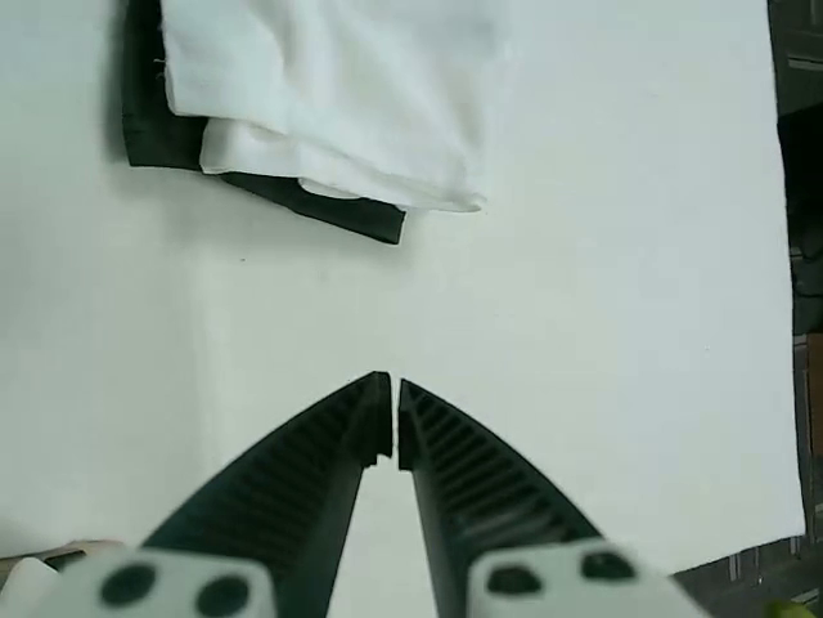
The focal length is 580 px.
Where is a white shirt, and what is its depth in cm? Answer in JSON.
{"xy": [336, 77], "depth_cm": 23.3}
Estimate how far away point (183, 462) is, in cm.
24.2
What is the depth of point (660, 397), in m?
0.351
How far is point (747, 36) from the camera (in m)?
0.387
